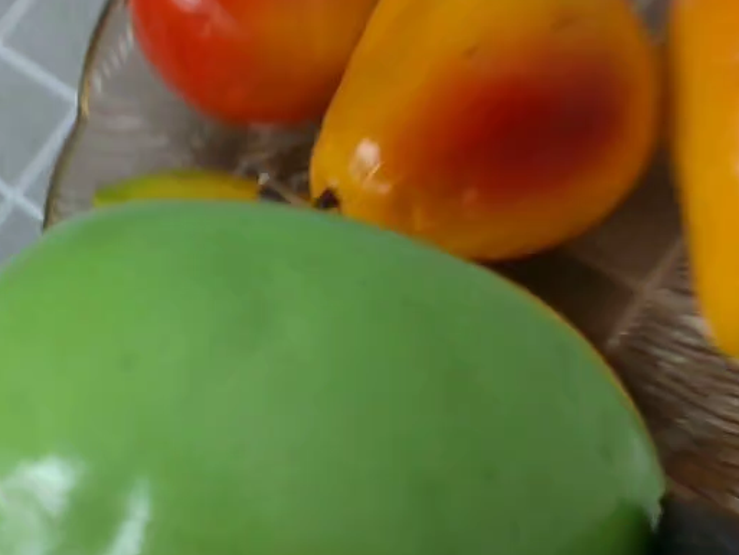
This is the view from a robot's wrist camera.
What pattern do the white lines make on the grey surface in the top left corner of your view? Grid
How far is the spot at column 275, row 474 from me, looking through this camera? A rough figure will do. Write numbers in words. nine centimetres
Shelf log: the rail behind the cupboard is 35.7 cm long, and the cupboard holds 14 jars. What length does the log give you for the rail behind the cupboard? The rail behind the cupboard is 35.7 cm long.
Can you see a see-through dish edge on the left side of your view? Yes, a clear dish edge.
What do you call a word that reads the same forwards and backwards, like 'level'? A word that reads the same both ways is called a palindrome.
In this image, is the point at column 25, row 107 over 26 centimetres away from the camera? yes
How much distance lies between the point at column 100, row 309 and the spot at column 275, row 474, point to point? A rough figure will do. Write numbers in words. two centimetres
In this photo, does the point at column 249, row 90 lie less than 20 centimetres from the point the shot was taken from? no
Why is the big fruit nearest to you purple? It's not purple; it's green.
